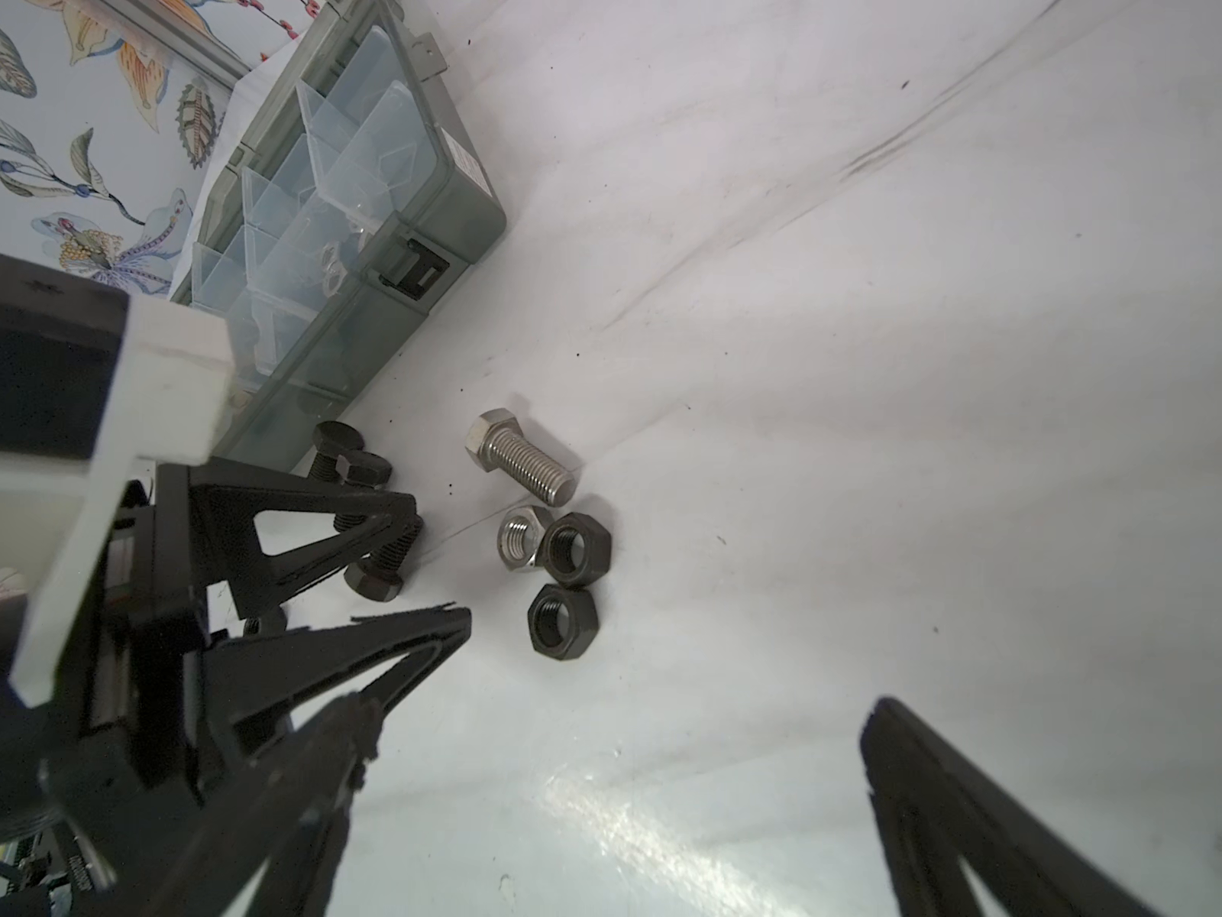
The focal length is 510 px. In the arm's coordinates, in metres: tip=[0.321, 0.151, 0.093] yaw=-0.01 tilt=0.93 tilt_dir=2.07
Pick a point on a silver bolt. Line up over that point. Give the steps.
Silver bolt: at (498, 447)
Spot straight below the gripper: (745, 676)
Gap right in the image ~ -0.095 m
Gap up in the image ~ 0.080 m
Image right, in the arm's axes = (cos(yaw), sin(yaw)) = (cos(-0.01), sin(-0.01)) = (1.000, -0.010)
Image up, in the arm's axes = (-sin(yaw), cos(yaw)) = (0.010, 1.000)
Move = gap right * image right + gap up * image up = -0.095 * (1.000, -0.010) + 0.080 * (0.010, 1.000) = (-0.094, 0.081) m
Goal = tip + move = (0.321, 0.151) + (-0.094, 0.081) = (0.227, 0.232) m
Length of the move = sqrt((-0.094)**2 + 0.081**2) = 0.124 m
Lined up before moving (within 0.02 m)? 0.124 >= 0.02, so no
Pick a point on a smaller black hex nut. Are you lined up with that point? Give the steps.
Smaller black hex nut: at (564, 635)
Spot straight below the gripper: (745, 676)
Gap right in the image ~ -0.070 m
Gap up in the image ~ 0.009 m
Image right, in the arm's axes = (cos(yaw), sin(yaw)) = (cos(-0.01), sin(-0.01)) = (1.000, -0.010)
Image up, in the arm's axes = (-sin(yaw), cos(yaw)) = (0.010, 1.000)
Move = gap right * image right + gap up * image up = -0.070 * (1.000, -0.010) + 0.009 * (0.010, 1.000) = (-0.070, 0.010) m
Goal = tip + move = (0.321, 0.151) + (-0.070, 0.010) = (0.251, 0.161) m
Length of the move = sqrt((-0.070)**2 + 0.010**2) = 0.071 m
Lined up (within 0.02 m)? 0.071 >= 0.02, so no
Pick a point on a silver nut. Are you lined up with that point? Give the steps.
Silver nut: at (523, 526)
Spot straight below the gripper: (745, 676)
Gap right in the image ~ -0.091 m
Gap up in the image ~ 0.050 m
Image right, in the arm's axes = (cos(yaw), sin(yaw)) = (cos(-0.01), sin(-0.01)) = (1.000, -0.010)
Image up, in the arm's axes = (-sin(yaw), cos(yaw)) = (0.010, 1.000)
Move = gap right * image right + gap up * image up = -0.091 * (1.000, -0.010) + 0.050 * (0.010, 1.000) = (-0.090, 0.051) m
Goal = tip + move = (0.321, 0.151) + (-0.090, 0.051) = (0.231, 0.202) m
Length of the move = sqrt((-0.090)**2 + 0.051**2) = 0.103 m
Lined up (within 0.02 m)? 0.103 >= 0.02, so no
